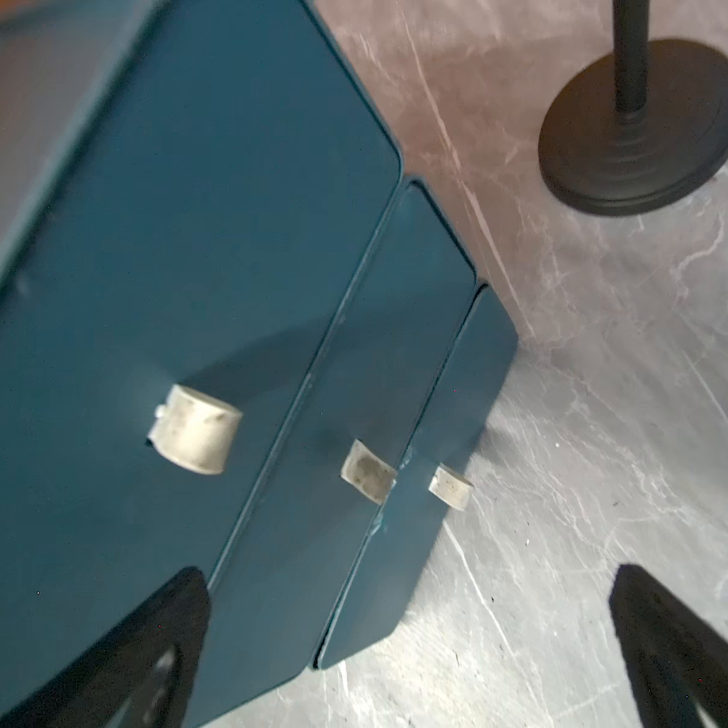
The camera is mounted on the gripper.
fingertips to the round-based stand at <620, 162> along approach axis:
0.208 meters.
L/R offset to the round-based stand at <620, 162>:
Right by 0.124 meters.
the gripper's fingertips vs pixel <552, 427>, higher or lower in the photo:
Lower.
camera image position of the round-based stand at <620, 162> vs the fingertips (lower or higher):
Higher.
